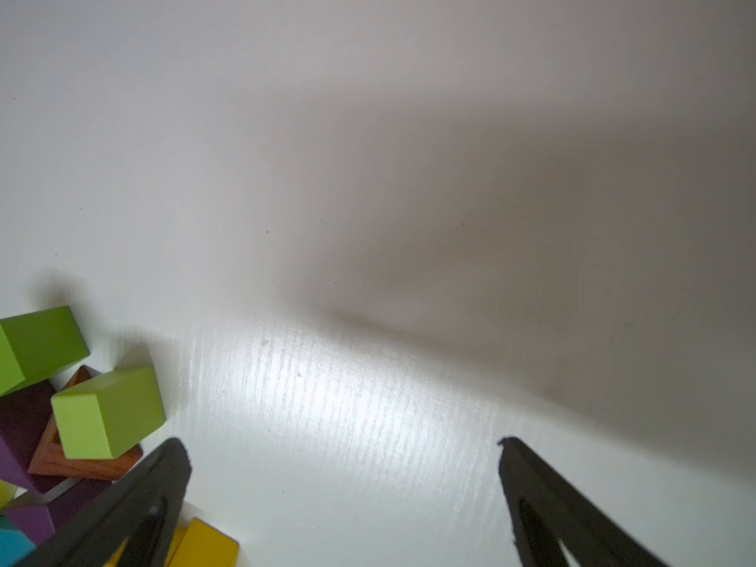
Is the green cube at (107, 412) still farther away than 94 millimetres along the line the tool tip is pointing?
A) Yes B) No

B) No

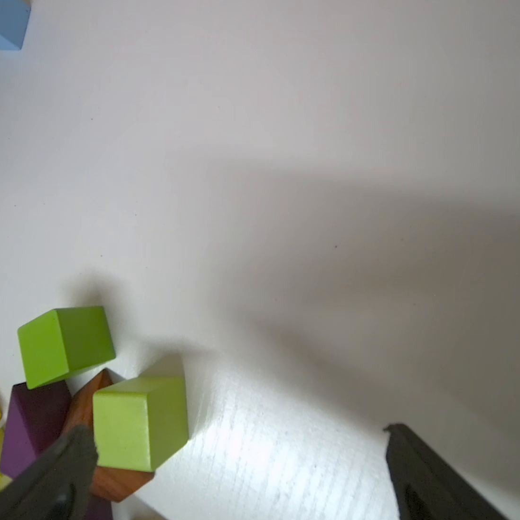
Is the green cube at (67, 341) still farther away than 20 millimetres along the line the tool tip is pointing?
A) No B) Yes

B) Yes

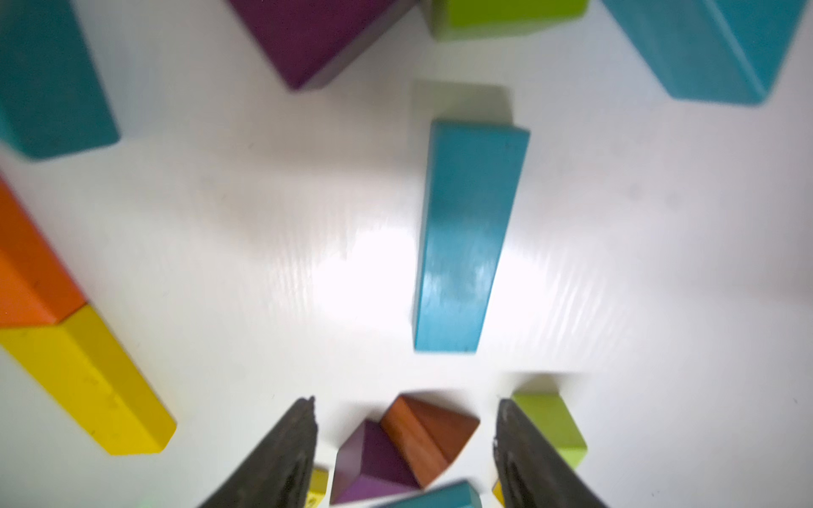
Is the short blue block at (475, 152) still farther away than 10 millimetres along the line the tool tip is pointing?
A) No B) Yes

B) Yes

